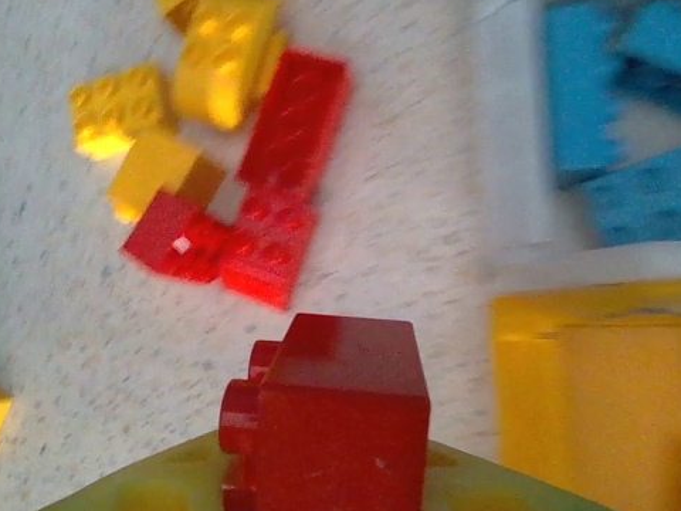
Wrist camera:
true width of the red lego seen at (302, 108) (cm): 3.4
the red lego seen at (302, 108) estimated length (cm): 6.0
